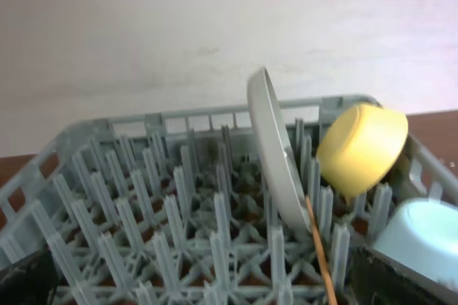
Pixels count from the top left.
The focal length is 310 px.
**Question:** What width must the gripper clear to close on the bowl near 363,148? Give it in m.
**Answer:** 0.107 m

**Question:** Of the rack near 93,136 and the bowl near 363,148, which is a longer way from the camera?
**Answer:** The rack

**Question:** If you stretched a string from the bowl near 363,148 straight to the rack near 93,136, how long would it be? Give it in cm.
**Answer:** 42.4 cm

